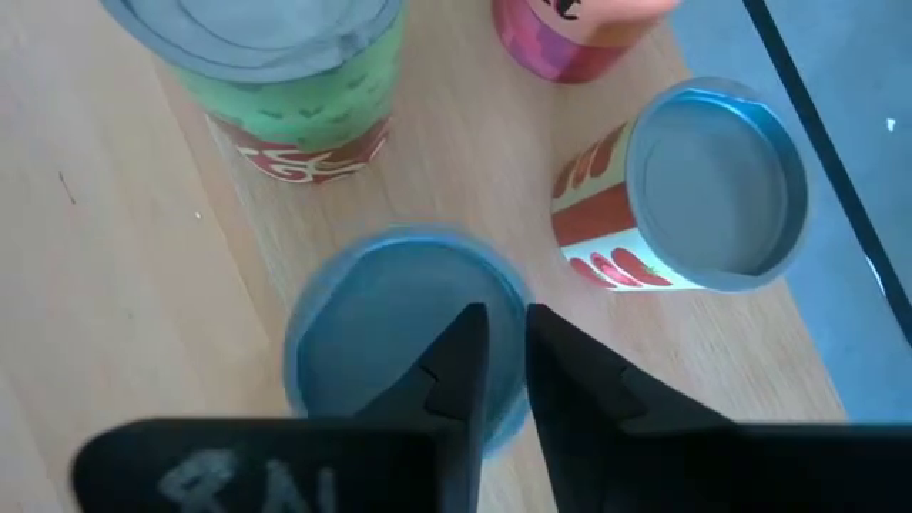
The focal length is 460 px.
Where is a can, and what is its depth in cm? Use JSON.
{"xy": [679, 198], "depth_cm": 13.8}
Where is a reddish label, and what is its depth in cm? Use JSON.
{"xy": [295, 166], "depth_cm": 14.8}
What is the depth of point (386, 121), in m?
0.16
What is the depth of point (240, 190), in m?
0.17
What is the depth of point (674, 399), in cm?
6.4
